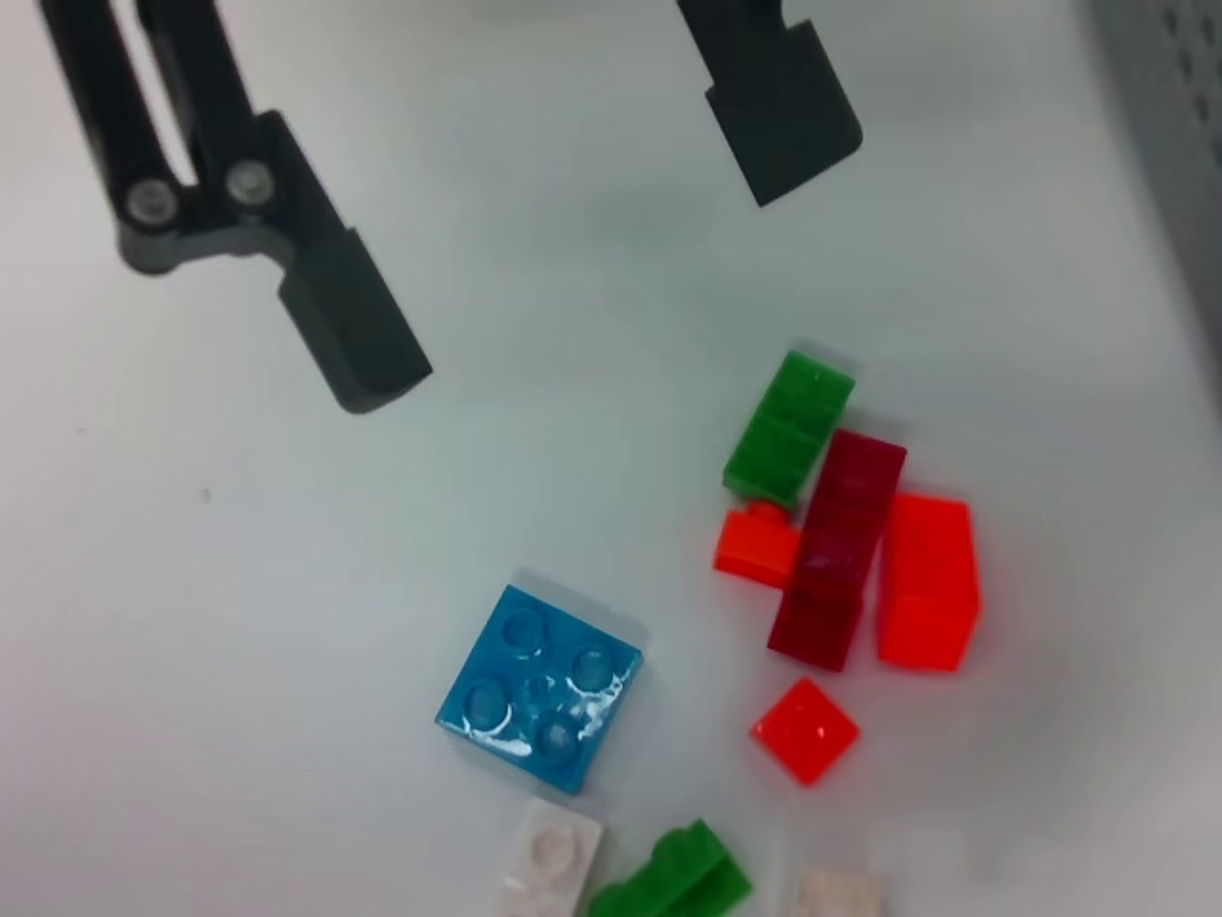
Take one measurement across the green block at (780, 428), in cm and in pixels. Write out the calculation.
Real size: about 1.6 cm
Endpoints: (755, 415), (821, 450)
Size in the image = sqrt((821 - 755)^2 + (450 - 415)^2) = 75 px
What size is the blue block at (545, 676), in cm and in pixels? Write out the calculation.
Real size: about 3.1 cm
Endpoints: (504, 759), (575, 617)
Size in the image = sqrt((575 - 504)^2 + (759 - 617)^2) = 159 px
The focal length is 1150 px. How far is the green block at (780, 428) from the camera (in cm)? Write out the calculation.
Depth = focal length * real size / size in the image = 1150 * 1.6 / 75 = 24.5 cm
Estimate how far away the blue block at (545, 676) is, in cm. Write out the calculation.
Depth = focal length * real size / size in the image = 1150 * 3.1 / 159 = 22.4 cm
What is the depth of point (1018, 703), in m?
0.237
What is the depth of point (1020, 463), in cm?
25.3
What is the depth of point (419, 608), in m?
0.245
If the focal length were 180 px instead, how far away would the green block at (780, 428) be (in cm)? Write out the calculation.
Depth = focal length * real size / size in the image = 180 * 1.6 / 75 = 3.8 cm
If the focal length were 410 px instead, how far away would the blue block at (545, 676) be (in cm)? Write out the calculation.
Depth = focal length * real size / size in the image = 410 * 3.1 / 159 = 8.0 cm
